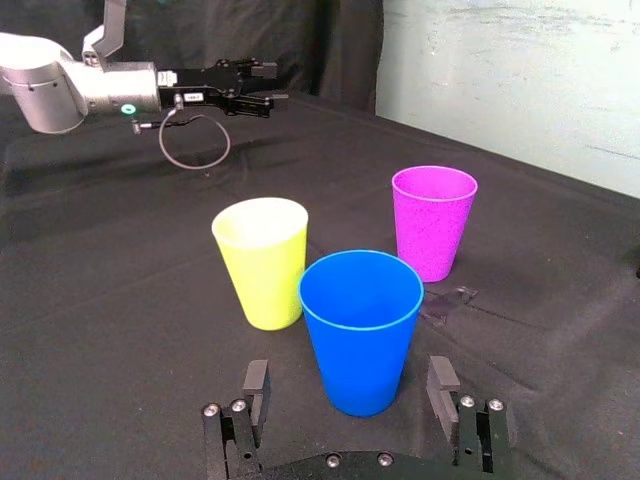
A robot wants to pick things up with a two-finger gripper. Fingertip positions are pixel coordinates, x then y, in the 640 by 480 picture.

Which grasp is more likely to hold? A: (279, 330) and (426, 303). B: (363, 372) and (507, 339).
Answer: A

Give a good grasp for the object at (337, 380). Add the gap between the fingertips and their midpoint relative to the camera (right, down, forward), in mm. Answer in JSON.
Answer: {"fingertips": [[282, 323], [438, 327]], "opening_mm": 86, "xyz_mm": [20, 44, 219]}

